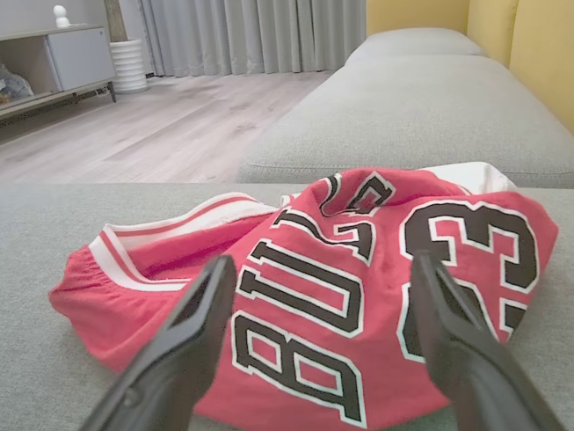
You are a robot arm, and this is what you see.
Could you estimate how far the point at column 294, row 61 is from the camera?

373.0 centimeters

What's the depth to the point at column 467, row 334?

7.6 centimeters

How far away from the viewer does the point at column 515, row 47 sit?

136.3 centimeters

